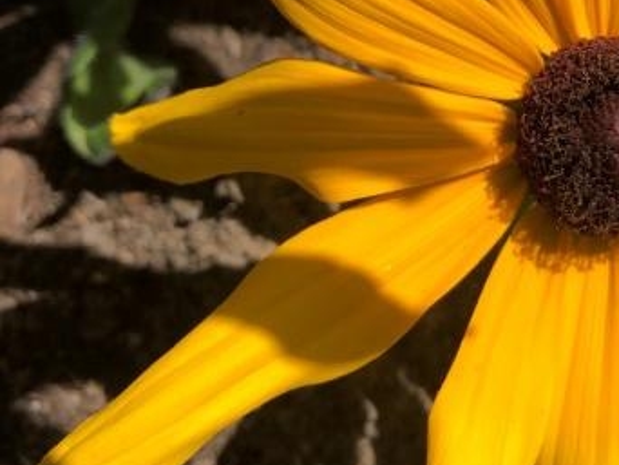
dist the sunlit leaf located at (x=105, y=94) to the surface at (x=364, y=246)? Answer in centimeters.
5.6 cm.
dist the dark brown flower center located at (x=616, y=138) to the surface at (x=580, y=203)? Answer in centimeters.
0.7 cm.
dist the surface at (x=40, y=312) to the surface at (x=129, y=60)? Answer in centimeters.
2.9 cm.
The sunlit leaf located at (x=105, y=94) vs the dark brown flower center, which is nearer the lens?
The dark brown flower center.
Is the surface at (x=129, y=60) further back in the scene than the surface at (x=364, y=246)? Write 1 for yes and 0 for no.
1
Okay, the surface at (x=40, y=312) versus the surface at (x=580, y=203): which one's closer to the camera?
The surface at (x=580, y=203).
